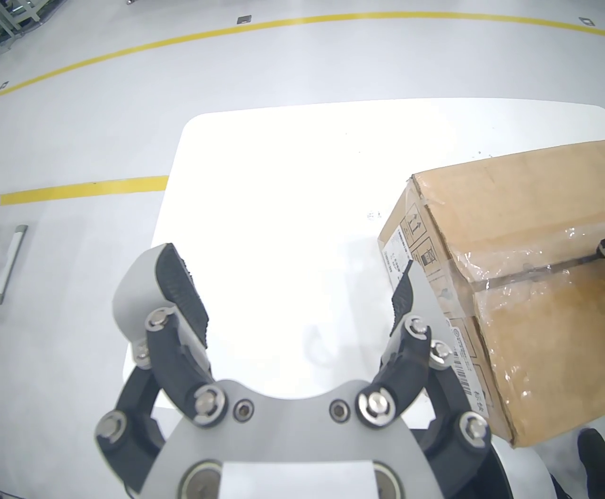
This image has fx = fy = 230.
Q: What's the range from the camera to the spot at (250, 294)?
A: about 36.9 centimeters
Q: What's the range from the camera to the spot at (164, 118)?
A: about 141.9 centimeters
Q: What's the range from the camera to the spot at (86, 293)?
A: about 108.1 centimeters
